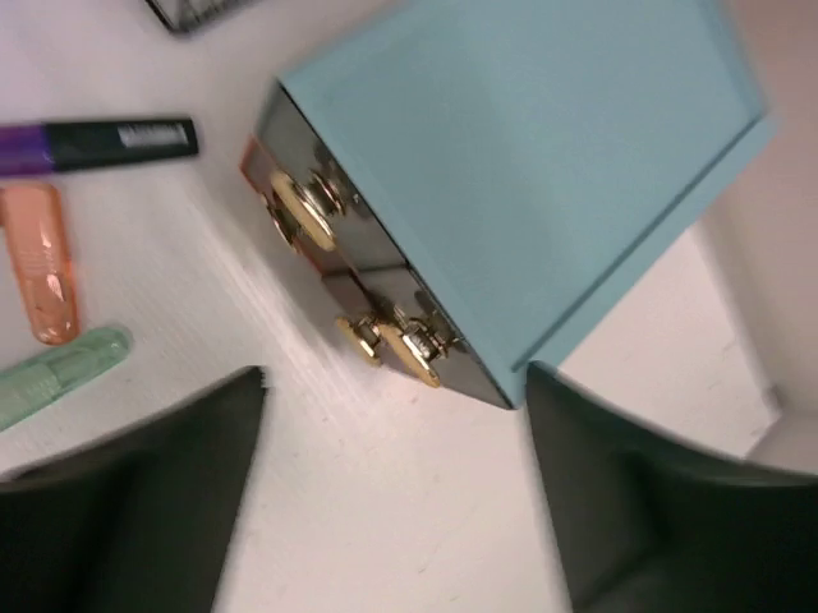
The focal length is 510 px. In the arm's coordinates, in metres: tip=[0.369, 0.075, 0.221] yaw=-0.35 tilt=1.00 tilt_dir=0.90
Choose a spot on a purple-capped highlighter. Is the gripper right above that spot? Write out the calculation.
Purple-capped highlighter: at (60, 146)
Going straight down, the gripper lands at: (272, 356)
Offset right in the picture ~ -0.112 m
Offset up in the picture ~ 0.111 m
Picture right, in the arm's axes = (cos(yaw), sin(yaw)) = (cos(-0.35), sin(-0.35)) = (0.939, -0.343)
Picture up, in the arm's axes = (-sin(yaw), cos(yaw)) = (0.343, 0.939)
Move = offset right * picture right + offset up * picture up = -0.112 * (0.939, -0.343) + 0.111 * (0.343, 0.939) = (-0.067, 0.143) m
Goal = tip + move = (0.369, 0.075) + (-0.067, 0.143) = (0.302, 0.218) m
Distance to move = sqrt((-0.067)**2 + 0.143**2) = 0.158 m
Lined up (within 0.02 m)? 0.158 >= 0.02, so no
